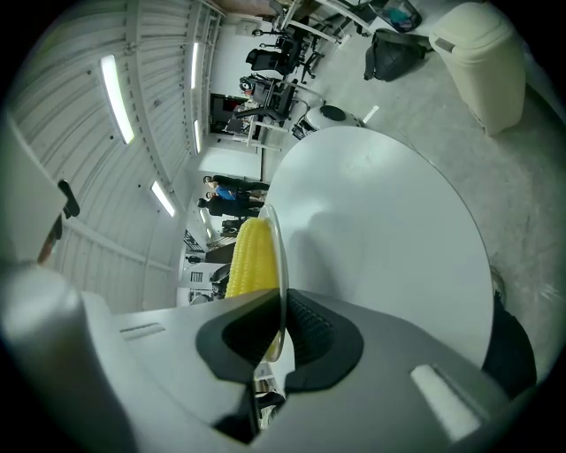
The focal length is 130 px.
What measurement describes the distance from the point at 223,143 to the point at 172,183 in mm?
2581

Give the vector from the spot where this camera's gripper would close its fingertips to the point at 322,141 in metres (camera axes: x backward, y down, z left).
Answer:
(-0.022, -0.144, -0.047)

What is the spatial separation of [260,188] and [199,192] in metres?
3.056

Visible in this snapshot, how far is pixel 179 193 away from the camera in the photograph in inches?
141.93

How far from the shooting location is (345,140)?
0.324ft

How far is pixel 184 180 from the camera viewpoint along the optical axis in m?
3.785

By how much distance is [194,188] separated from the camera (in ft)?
14.167

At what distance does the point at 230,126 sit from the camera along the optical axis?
239.8 centimetres

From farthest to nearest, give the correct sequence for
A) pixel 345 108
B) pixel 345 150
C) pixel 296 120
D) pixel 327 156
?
pixel 296 120 → pixel 345 108 → pixel 327 156 → pixel 345 150

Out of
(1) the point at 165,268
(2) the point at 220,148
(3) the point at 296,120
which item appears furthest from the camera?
(2) the point at 220,148

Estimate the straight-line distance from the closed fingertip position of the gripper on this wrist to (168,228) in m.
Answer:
4.584

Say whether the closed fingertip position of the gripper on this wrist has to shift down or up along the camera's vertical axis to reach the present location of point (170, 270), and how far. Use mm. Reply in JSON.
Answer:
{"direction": "down", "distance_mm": 1286}

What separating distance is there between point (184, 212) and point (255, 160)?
3217 mm

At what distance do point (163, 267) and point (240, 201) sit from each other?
2.747m

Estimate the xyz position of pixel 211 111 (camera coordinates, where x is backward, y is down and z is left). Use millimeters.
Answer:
(-3557, -4066, 2616)

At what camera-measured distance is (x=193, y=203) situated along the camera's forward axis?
447.4 centimetres

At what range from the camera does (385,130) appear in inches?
23.46

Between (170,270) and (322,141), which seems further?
(170,270)

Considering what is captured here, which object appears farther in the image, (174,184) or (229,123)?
(174,184)

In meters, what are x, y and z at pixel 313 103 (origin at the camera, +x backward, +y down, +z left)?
(-1.415, -1.626, -0.382)

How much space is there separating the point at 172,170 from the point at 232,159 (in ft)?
6.952

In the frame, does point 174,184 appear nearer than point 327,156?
No

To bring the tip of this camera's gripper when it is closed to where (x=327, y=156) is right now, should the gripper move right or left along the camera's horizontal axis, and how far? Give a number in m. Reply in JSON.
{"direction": "right", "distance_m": 0.050}

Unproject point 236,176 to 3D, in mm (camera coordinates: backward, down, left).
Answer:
(-4326, -1671, 1677)

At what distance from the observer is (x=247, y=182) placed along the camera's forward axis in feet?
9.411

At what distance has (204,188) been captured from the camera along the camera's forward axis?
14.447ft

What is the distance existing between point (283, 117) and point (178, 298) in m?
5.384
